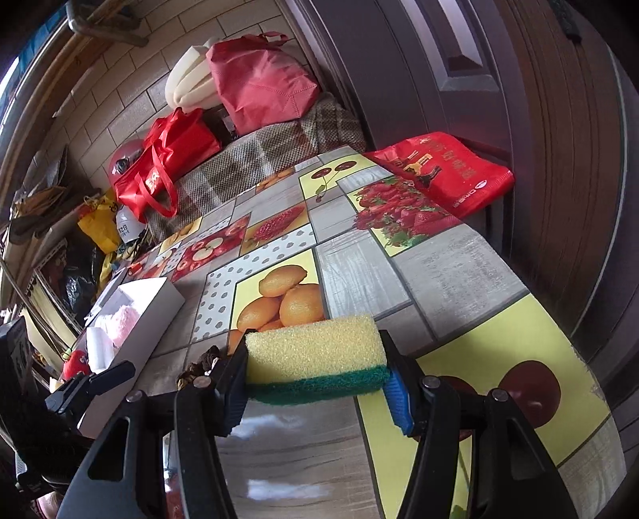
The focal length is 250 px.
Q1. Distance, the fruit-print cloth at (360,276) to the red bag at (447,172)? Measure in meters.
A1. About 0.419m.

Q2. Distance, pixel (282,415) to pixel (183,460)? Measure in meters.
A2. About 0.106m.

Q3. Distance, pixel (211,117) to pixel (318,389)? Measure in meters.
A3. About 0.883m.

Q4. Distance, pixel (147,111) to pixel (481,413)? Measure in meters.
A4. About 1.274m.

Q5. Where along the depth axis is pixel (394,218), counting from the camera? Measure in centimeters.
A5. About 23.0cm.

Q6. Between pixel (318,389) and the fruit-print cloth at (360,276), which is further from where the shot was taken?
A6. The fruit-print cloth at (360,276).

